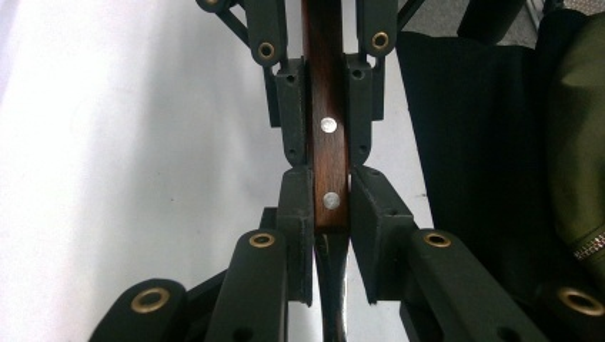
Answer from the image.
Query: So how far away from us is the white table at 129,143 in this picture? [m] Tell me briefly.
Result: Around 0.165 m.
Query: How far into the scene is the point at 398,252, counting from the camera? [m] Tell me briefly.
Result: Close to 0.072 m.
Query: If you stretched a string from the white table at 129,143 straight to the point at 361,305, how long would it be? [m] Answer in a sentence.
Result: They're about 0.145 m apart.
Query: How far away does the point at 361,305 sit from the point where this was shot? [m] Answer in a sentence.
Result: The depth is 0.144 m.
Query: Give the depth of the riveted brown wooden handle at 327,153 relative to the camera. [m] Tell me briefly.
Result: Estimated at 0.093 m.
Query: please estimate depth for the point at 497,13
[m] Tell me briefly.
Result: 0.355 m, roughly.
Query: Between the riveted brown wooden handle at 327,153 and the point at 585,254, how far is it? [m] Answer in a sentence.
Result: That's roughly 0.186 m.
Query: Tell me how far into the scene the point at 532,66 sits, measured from the camera. [m] Tell me briefly.
Result: 0.262 m from the camera.
